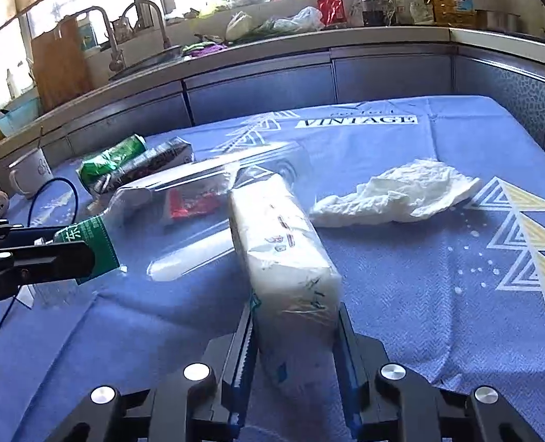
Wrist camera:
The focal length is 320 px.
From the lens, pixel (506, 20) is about 27.8 in away.
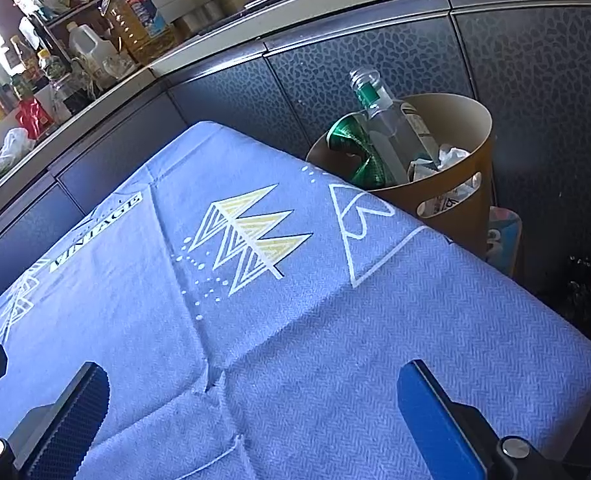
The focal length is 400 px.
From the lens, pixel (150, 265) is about 14.0 in away.
